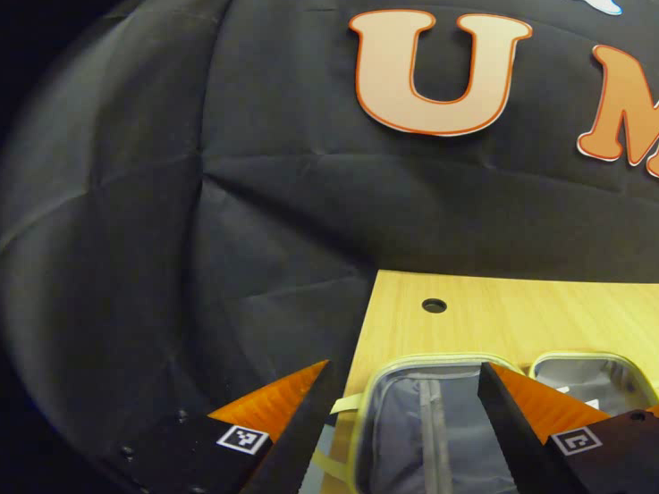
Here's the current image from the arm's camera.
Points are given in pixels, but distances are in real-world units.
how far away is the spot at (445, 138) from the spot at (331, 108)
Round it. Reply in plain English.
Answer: The distance separating the spot at (331, 108) and the spot at (445, 138) is roughly 8 inches.
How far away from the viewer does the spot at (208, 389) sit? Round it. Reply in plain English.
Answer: The estimated depth of the spot at (208, 389) from the camera is 26 inches.
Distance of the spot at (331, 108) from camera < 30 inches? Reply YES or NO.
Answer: YES
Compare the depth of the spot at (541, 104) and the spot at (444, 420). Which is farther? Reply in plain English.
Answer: Of the spot at (541, 104) and the spot at (444, 420), the one farther from the camera is the spot at (541, 104).
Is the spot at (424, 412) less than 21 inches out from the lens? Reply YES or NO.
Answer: YES
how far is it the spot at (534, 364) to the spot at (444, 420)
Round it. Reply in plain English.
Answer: Taking depth into account, the spot at (534, 364) and the spot at (444, 420) are 7 inches apart.
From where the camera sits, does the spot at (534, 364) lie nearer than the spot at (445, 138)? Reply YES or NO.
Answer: YES
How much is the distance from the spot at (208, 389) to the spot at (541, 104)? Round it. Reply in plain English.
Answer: A straight line from the spot at (208, 389) to the spot at (541, 104) would be 42 inches long.
